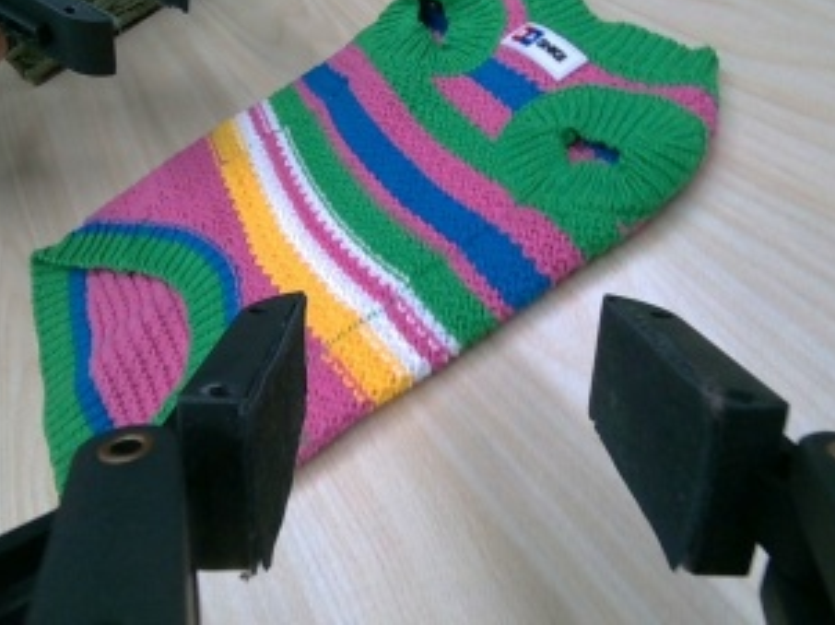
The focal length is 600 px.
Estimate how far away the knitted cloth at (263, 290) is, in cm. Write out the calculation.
Actual size ≈ 25.8 cm
Edge pixels: (50, 442), (634, 28)
Size in the image = √((634 − 50)² + (442 − 28)²) = 716 px
Distance = focal length × actual size ÷ size in the image = 600 × 25.8 ÷ 716 = 21.6 cm
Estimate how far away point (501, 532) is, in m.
0.156
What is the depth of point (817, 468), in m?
0.062
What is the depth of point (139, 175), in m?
0.286
